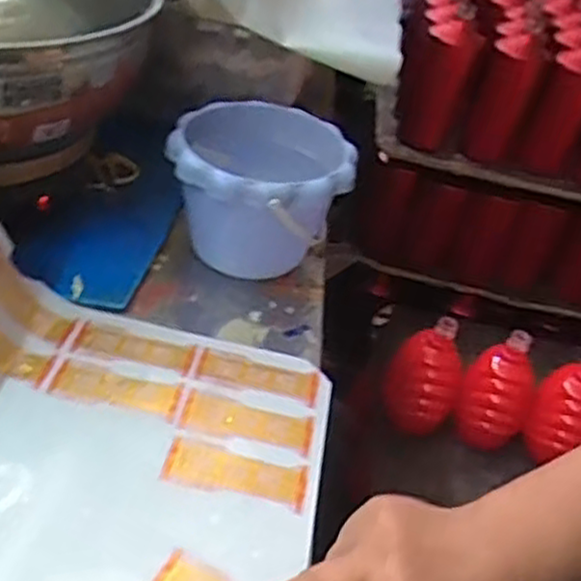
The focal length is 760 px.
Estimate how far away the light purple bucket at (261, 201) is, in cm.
65.1
